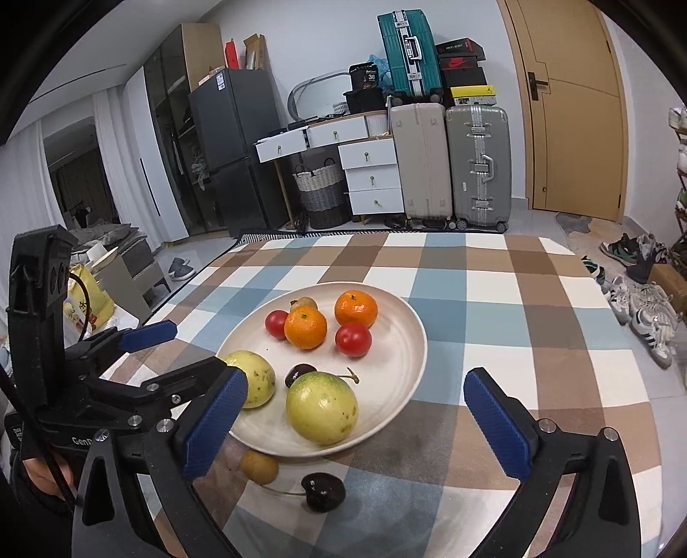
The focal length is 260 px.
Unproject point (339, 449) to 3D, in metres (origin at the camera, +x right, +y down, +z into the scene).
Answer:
(-0.011, 0.099, 0.151)

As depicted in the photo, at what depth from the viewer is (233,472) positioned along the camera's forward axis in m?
0.166

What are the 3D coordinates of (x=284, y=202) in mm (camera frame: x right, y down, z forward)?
(-611, -804, 2091)

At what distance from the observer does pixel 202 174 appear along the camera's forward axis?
7.018ft

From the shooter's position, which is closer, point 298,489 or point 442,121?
point 298,489

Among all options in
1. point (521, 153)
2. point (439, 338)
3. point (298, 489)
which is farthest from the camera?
point (521, 153)

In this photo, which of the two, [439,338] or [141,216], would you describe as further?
[141,216]

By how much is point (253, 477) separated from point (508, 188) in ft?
5.482

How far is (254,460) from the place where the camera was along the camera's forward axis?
0.151m

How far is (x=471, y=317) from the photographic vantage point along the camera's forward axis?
26.5cm

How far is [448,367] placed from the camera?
0.725ft

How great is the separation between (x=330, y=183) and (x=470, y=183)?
38.63 inches

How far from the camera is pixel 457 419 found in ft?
0.585

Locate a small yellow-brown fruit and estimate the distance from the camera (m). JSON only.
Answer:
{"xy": [259, 468], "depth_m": 0.148}

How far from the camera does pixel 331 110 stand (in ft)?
5.582

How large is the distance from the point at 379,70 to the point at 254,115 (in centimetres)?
106.7

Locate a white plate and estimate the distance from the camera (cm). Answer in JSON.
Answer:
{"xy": [404, 344], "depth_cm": 24.6}

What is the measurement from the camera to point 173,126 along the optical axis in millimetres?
1935

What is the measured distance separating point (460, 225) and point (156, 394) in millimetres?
1719
